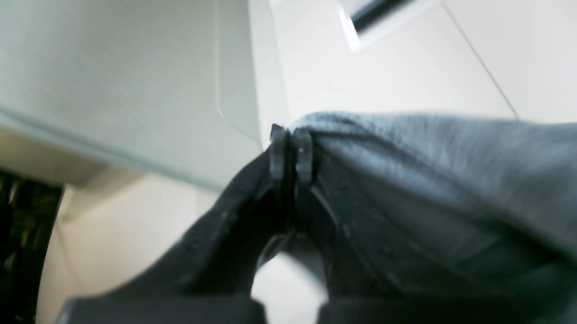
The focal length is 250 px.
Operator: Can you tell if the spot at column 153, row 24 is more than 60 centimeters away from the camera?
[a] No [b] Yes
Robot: [a]
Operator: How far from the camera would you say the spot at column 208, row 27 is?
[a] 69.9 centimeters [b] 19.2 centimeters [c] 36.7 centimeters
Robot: [c]
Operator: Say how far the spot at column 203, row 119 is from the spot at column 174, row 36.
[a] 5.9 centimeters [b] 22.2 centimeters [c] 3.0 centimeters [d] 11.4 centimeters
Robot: [d]
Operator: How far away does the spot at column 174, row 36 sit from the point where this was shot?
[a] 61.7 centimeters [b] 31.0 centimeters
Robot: [b]
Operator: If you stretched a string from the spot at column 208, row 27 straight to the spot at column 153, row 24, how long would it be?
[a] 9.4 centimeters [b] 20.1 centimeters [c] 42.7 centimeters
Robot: [a]
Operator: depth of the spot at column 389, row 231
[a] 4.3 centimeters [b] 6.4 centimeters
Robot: [b]
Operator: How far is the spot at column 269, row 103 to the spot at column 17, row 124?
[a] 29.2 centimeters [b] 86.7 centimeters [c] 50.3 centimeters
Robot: [a]
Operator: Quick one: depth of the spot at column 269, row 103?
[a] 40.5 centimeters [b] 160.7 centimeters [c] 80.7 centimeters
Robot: [a]
